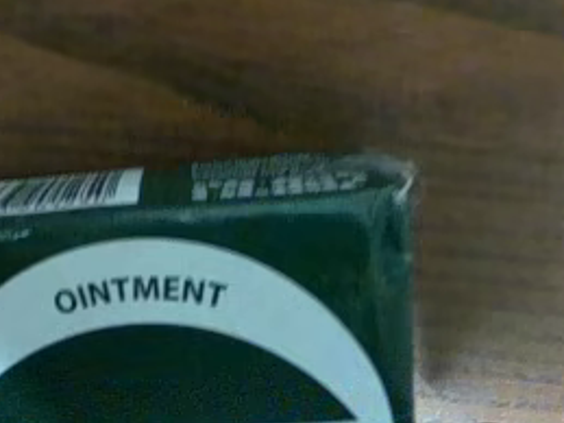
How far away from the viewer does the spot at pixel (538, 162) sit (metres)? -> It's roughly 0.110m from the lens.
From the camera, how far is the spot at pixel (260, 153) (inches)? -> Roughly 4.1in.
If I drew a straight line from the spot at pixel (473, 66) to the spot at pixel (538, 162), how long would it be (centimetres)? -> Best guess: 1.7cm.
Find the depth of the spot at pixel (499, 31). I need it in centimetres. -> I'd estimate 10.4cm.
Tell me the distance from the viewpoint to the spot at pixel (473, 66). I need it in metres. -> I'd estimate 0.105m.
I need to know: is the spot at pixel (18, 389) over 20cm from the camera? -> nope
